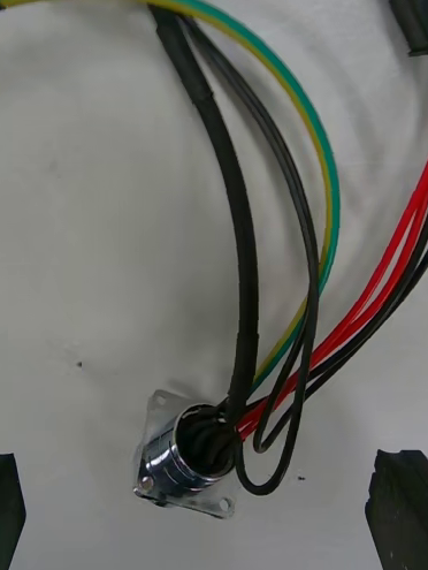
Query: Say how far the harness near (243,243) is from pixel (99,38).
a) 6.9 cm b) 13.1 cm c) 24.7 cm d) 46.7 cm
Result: a) 6.9 cm
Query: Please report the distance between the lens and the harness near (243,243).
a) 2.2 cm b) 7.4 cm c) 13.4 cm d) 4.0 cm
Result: c) 13.4 cm
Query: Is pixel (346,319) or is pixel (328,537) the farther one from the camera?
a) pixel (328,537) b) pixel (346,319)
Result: a) pixel (328,537)
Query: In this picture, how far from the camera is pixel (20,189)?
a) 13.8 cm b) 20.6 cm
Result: a) 13.8 cm
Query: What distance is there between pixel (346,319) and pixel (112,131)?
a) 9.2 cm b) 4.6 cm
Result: a) 9.2 cm
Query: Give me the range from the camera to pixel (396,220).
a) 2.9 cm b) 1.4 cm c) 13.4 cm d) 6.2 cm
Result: c) 13.4 cm
